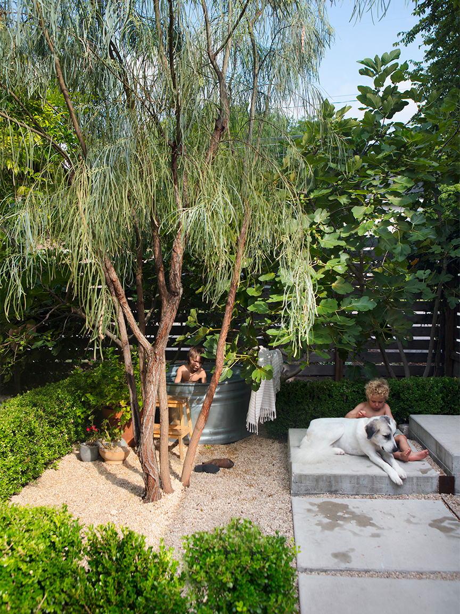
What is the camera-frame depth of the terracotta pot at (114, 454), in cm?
368.6
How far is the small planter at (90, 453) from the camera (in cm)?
382.4
